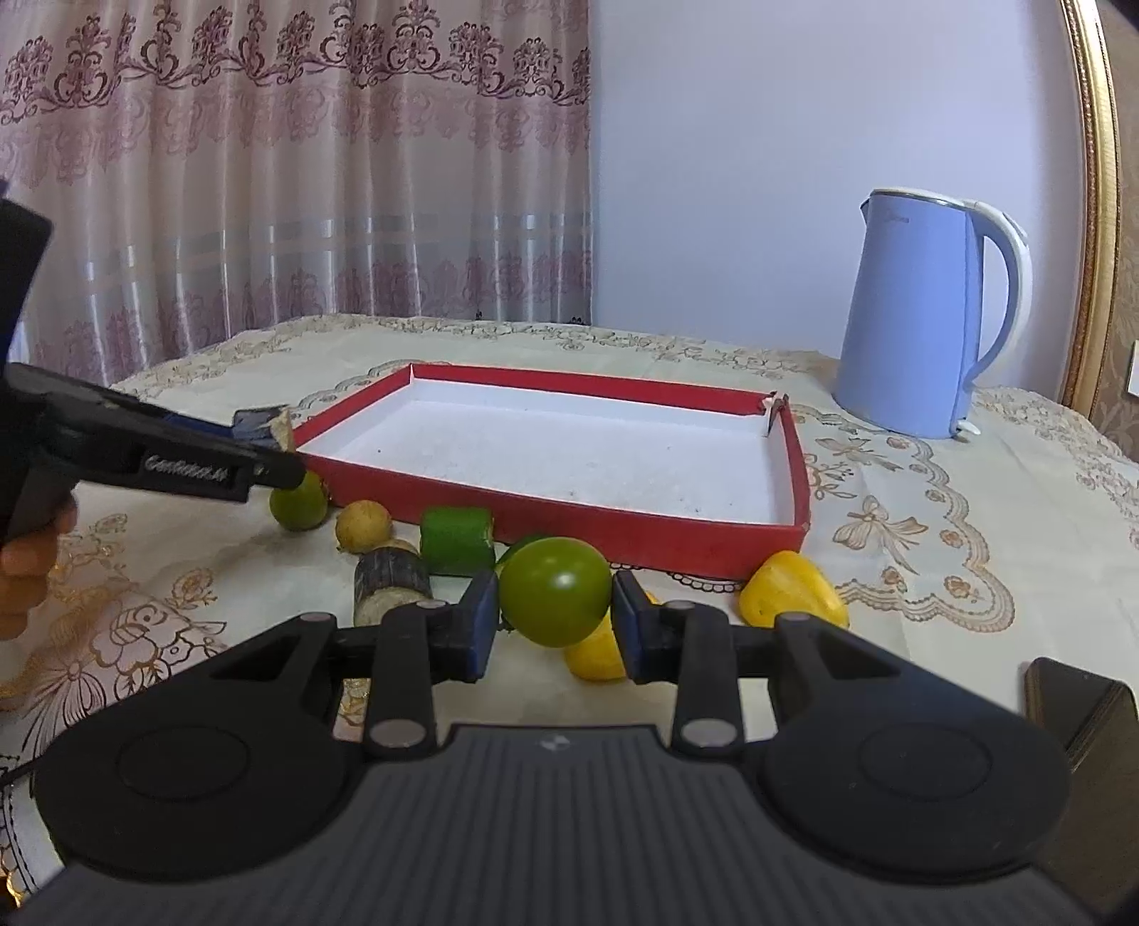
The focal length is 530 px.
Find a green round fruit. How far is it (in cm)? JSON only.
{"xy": [555, 586], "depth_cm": 13.0}
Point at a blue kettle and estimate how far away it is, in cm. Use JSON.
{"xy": [911, 345], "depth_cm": 39.7}
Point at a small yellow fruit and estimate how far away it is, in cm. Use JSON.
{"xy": [365, 522], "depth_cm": 25.3}
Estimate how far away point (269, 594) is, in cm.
22.5
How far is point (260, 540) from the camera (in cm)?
26.4
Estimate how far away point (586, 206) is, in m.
1.361
